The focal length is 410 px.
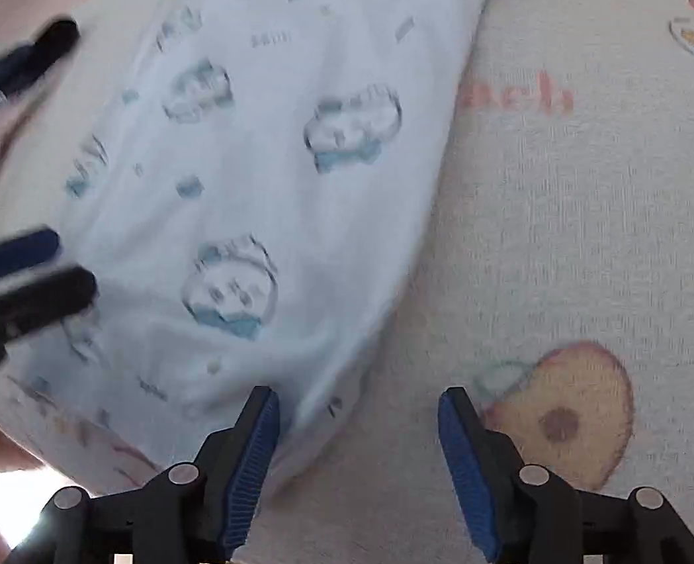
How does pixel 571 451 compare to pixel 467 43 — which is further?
pixel 467 43

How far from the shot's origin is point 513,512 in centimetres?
6.9

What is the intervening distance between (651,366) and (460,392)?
0.224ft

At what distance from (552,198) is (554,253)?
2.1 cm

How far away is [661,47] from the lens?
0.133 metres

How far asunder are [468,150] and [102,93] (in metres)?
0.226

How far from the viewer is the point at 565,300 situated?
0.388 ft

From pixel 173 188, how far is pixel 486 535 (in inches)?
6.49

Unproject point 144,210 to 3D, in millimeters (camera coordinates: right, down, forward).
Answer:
(-88, -31, 160)

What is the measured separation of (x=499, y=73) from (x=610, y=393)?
0.432 feet

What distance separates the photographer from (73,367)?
0.140 m

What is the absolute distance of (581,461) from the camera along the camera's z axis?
0.105 metres

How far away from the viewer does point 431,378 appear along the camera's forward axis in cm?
12.2

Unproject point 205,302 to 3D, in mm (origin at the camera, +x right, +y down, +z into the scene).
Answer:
(-51, 7, 140)

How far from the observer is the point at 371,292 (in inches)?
5.12

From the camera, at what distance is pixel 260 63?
170mm

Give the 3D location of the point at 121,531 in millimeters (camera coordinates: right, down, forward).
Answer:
(-45, 49, 60)

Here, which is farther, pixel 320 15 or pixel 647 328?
pixel 320 15

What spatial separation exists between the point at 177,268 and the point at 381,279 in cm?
7.7

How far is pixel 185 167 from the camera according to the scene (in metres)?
0.162
